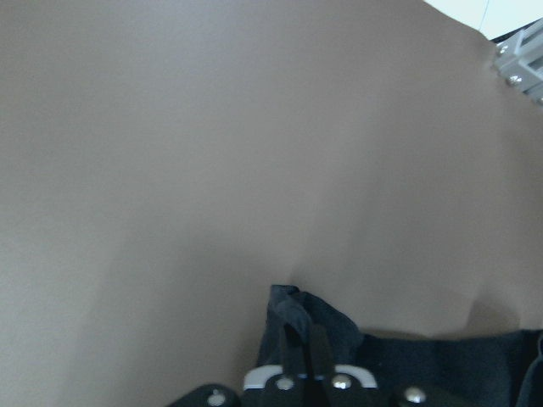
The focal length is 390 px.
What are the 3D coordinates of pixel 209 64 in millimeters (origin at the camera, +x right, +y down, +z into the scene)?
(-37, -85, 239)

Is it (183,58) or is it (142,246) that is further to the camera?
(183,58)

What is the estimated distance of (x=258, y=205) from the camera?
0.227 m

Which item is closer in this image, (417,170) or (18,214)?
(18,214)

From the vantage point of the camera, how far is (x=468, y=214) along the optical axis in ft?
0.888

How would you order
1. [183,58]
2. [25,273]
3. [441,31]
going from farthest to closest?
[441,31] > [183,58] > [25,273]

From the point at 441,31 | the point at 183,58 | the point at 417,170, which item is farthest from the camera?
the point at 441,31

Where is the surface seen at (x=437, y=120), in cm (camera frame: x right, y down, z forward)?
(11.7, -6.0, 28.0)

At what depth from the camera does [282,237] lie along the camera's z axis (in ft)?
0.742

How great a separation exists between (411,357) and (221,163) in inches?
6.21

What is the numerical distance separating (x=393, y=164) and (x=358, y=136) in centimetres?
3.0

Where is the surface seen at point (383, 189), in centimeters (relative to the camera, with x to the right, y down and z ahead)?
(7.2, -1.0, 25.5)

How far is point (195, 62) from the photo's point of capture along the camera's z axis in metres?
0.236

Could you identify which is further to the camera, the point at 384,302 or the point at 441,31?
the point at 441,31

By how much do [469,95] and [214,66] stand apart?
191 mm

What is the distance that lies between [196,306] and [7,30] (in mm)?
178

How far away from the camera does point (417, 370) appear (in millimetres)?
227

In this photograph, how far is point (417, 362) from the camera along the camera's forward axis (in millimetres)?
230

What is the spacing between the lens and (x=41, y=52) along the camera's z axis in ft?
0.695

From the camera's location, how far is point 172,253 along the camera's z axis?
8.10 inches

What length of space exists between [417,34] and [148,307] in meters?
0.263

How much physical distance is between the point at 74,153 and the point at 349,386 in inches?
6.84

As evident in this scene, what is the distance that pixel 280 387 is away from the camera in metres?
0.108
